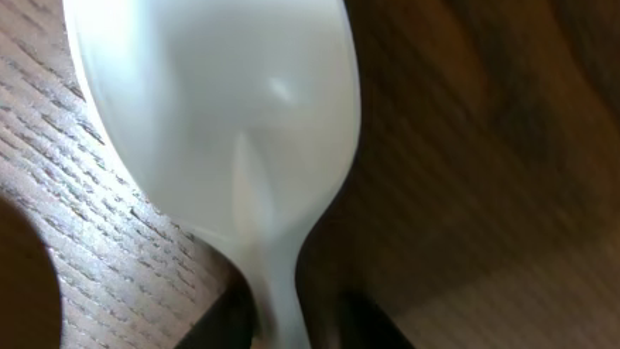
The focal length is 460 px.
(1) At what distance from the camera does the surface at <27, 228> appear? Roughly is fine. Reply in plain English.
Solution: It's 9 cm away.
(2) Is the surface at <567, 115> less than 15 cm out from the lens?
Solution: yes
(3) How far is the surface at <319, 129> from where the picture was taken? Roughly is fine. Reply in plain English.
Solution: Somewhere near 8 cm.
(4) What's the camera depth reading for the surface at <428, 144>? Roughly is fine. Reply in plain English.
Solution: That's 8 cm.
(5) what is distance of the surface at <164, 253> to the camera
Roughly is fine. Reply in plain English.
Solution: Close to 9 cm.
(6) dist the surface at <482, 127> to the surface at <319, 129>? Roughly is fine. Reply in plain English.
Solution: About 3 cm.
